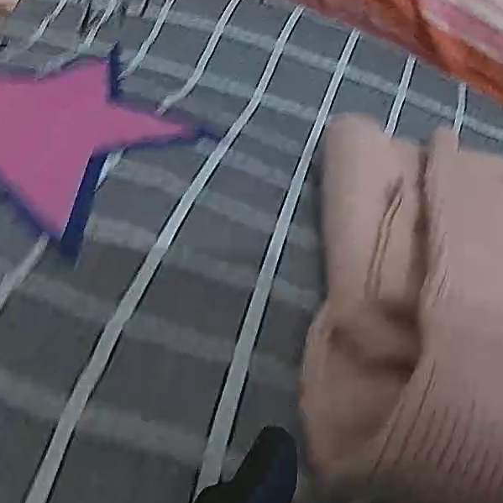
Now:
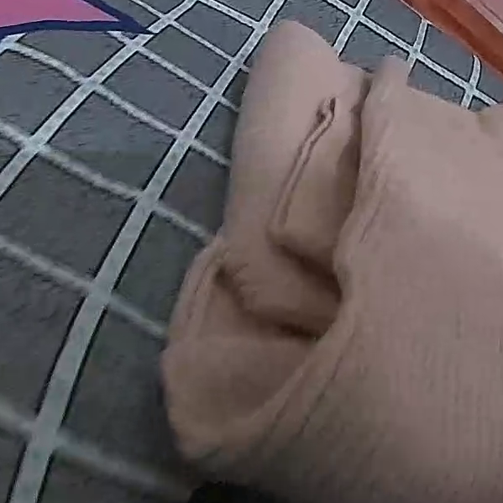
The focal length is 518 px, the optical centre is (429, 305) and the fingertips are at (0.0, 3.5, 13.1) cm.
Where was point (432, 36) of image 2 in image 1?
[471, 100]
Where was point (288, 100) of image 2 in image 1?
[360, 184]
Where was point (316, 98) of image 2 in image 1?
[384, 179]
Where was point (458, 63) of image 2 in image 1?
[500, 118]
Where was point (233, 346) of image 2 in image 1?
[351, 389]
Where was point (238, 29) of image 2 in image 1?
[301, 125]
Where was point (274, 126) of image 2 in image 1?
[353, 207]
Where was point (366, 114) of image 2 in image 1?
[428, 186]
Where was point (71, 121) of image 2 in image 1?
[187, 221]
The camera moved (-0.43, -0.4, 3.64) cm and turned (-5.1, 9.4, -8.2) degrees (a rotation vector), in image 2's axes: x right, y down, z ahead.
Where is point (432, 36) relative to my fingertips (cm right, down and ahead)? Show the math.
In image 1: (471, 100)
Lens distortion: too large to triangulate
Depth: about 28.6 cm
Right of the camera: about 0.2 cm
Down from the camera: about -16.4 cm
From the fingertips = (right, down, depth) - fingertips = (0.2, -16.4, 28.6) - (0.0, 3.5, 13.1) = (0.2, -19.9, 15.5) cm
Between the fingers? no
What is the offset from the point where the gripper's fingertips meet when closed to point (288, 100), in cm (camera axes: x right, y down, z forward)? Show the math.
In image 1: (360, 184)
Lens distortion: too large to triangulate
Depth: about 16.3 cm
Right of the camera: about -4.8 cm
Down from the camera: about -7.0 cm
From the fingertips = (right, down, depth) - fingertips = (-4.8, -7.0, 16.3) - (0.0, 3.5, 13.1) = (-4.8, -10.5, 3.2) cm
Between the fingers? no
